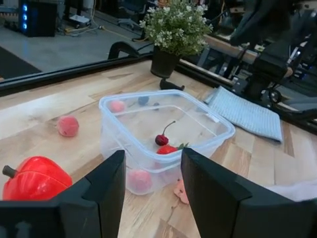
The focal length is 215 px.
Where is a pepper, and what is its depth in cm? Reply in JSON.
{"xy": [36, 178], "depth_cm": 18.9}
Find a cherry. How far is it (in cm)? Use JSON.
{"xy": [162, 139], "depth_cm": 35.5}
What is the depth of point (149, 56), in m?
0.75
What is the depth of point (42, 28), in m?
3.19
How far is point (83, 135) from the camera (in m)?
0.33
